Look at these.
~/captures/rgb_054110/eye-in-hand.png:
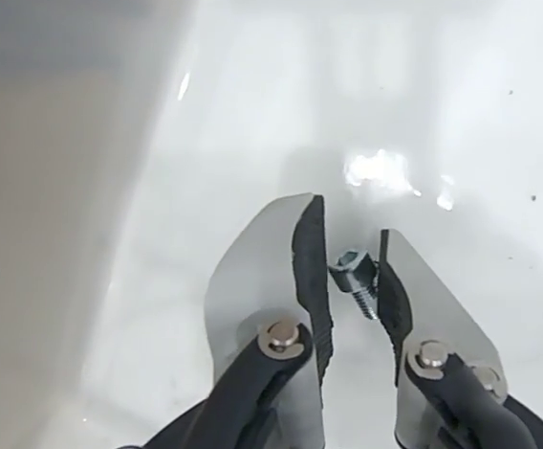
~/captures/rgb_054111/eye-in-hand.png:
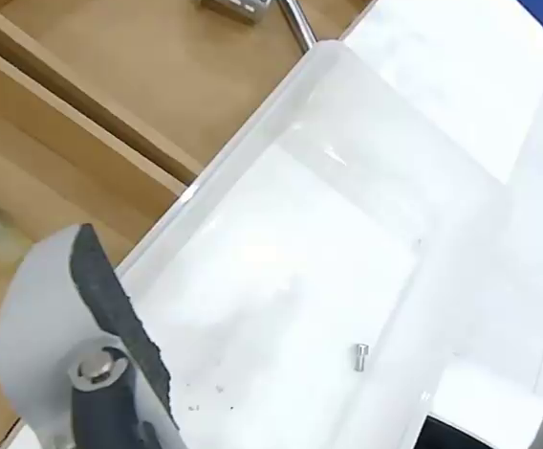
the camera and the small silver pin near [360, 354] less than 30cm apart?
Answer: no
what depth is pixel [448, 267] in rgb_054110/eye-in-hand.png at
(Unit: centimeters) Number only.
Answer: 12.7
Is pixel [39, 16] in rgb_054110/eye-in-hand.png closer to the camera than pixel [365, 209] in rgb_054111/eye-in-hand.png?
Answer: yes
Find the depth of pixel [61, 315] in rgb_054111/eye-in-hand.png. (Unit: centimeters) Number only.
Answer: 9.6
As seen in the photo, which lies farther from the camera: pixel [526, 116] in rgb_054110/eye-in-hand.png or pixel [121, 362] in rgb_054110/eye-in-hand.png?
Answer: pixel [121, 362] in rgb_054110/eye-in-hand.png
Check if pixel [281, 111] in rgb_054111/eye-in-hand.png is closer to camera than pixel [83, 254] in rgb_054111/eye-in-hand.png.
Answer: no
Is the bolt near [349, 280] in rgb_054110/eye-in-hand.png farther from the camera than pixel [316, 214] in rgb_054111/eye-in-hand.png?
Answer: no
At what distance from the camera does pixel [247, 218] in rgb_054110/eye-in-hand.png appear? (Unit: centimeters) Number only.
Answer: 13.7
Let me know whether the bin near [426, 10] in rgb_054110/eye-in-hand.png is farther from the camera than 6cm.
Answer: yes
